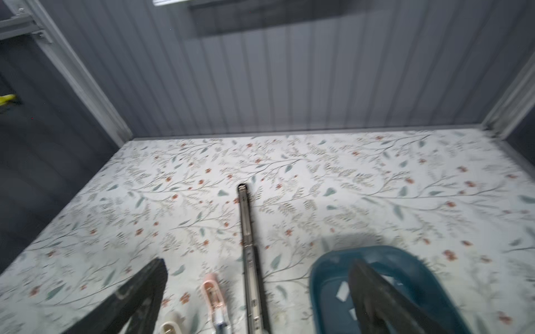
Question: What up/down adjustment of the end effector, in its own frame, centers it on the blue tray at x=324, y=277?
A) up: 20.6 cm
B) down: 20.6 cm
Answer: B)

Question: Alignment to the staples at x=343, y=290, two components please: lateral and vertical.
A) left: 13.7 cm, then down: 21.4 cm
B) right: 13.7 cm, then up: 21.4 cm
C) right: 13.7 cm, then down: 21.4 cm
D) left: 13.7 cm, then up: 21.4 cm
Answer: C)

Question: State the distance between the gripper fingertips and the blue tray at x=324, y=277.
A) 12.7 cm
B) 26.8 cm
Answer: B)

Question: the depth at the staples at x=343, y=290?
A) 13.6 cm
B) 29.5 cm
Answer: B)

